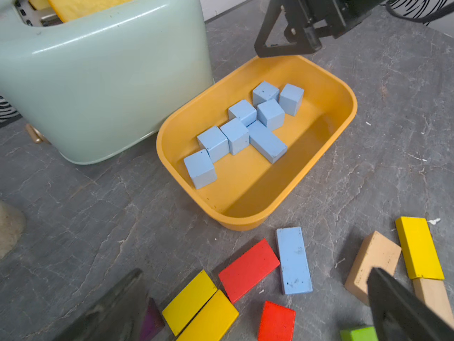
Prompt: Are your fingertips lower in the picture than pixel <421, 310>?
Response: No

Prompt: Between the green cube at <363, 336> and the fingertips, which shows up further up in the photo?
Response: The fingertips

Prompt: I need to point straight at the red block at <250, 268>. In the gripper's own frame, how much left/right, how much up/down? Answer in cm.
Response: Left 0.7 cm, then down 13.5 cm

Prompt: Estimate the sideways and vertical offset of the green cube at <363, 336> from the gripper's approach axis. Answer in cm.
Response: Right 9.2 cm, then down 14.8 cm

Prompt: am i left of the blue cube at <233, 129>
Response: No

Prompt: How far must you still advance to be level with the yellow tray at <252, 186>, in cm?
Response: 18.7 cm

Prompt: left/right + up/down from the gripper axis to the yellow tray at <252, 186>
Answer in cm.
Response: Left 0.5 cm, then down 10.3 cm

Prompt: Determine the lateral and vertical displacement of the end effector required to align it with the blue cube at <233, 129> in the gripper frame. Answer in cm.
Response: Left 3.1 cm, then down 4.6 cm

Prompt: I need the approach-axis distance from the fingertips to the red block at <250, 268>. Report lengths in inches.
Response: 3.9 in

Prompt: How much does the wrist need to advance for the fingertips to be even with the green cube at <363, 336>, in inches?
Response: 1.9 in

